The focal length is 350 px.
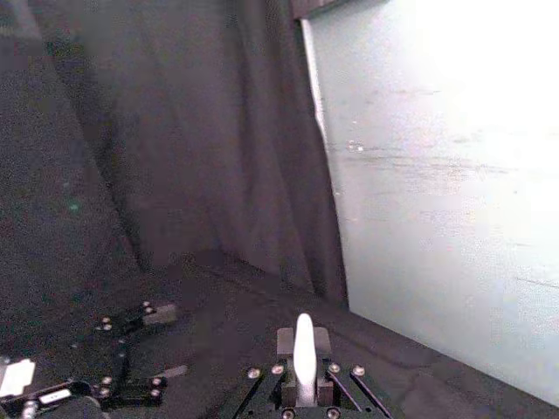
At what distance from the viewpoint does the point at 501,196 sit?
1.892 ft

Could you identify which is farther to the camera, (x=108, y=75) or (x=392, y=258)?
(x=392, y=258)

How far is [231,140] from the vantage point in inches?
31.37

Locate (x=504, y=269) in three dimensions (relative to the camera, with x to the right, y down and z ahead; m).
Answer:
(0.406, 0.107, 0.613)

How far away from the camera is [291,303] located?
0.552 m

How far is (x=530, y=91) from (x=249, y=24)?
1.791ft

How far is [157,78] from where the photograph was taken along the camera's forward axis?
705 mm

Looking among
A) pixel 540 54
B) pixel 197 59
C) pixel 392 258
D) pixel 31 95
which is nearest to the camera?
pixel 540 54

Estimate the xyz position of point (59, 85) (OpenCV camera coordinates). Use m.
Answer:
(-0.401, -0.229, 0.623)

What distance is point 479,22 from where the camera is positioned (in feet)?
1.704

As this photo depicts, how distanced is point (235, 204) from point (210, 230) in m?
0.089

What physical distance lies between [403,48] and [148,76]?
49.7cm

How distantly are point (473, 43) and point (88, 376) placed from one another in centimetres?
66.8

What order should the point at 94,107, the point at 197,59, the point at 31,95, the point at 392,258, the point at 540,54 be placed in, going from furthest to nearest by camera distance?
the point at 392,258 > the point at 197,59 > the point at 94,107 > the point at 31,95 > the point at 540,54

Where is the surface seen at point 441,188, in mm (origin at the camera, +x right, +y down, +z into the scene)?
(310, -42, 653)

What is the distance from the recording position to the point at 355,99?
0.738 m

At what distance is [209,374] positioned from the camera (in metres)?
0.442

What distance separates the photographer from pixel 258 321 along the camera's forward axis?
52.5 centimetres

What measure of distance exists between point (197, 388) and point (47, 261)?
44.8cm

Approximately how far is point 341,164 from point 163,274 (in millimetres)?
481

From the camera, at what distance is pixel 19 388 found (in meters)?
0.294

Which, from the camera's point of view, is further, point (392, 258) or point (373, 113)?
point (392, 258)

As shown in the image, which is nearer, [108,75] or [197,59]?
[108,75]
